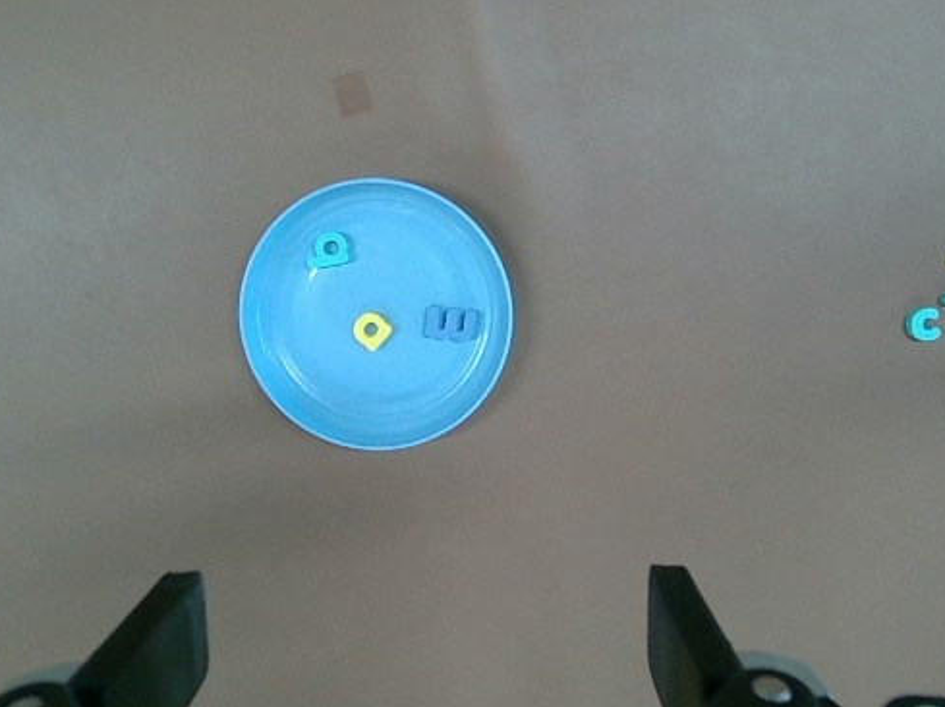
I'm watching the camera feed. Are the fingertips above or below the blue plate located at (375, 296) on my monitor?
below
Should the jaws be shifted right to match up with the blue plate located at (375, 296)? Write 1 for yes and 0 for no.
0
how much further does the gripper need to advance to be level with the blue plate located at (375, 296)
approximately 398 mm
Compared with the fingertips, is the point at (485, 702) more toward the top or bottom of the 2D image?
bottom
